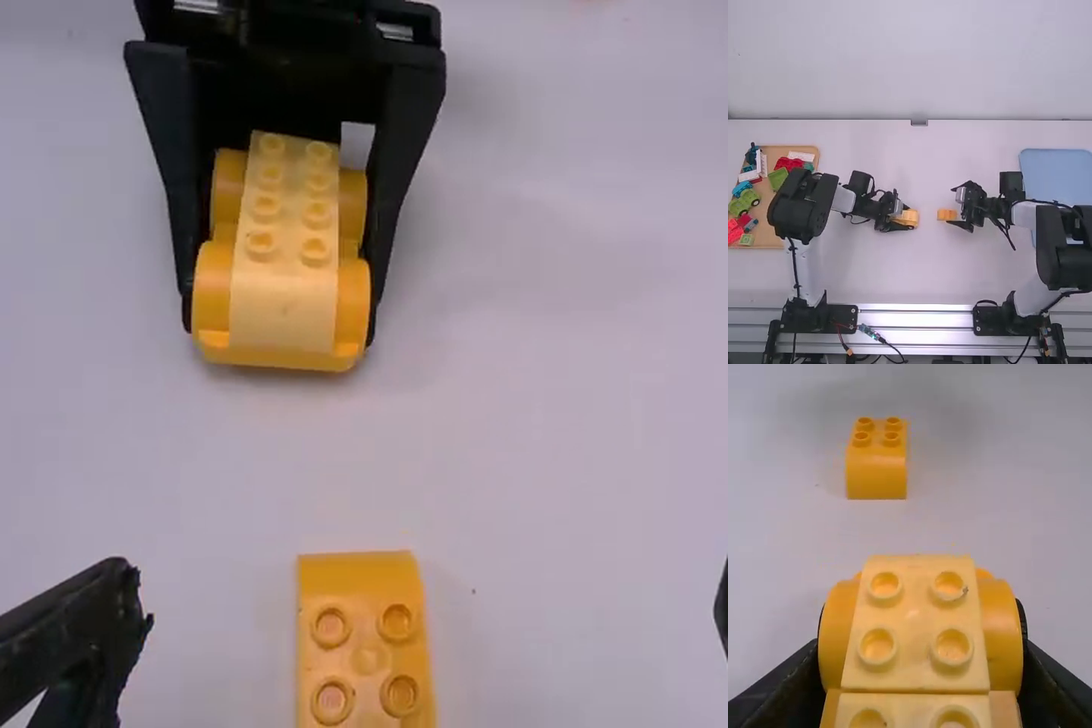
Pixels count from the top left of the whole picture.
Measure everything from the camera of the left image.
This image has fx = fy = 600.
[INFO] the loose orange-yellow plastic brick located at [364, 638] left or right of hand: left
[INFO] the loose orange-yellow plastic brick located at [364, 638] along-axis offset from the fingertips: 30 millimetres
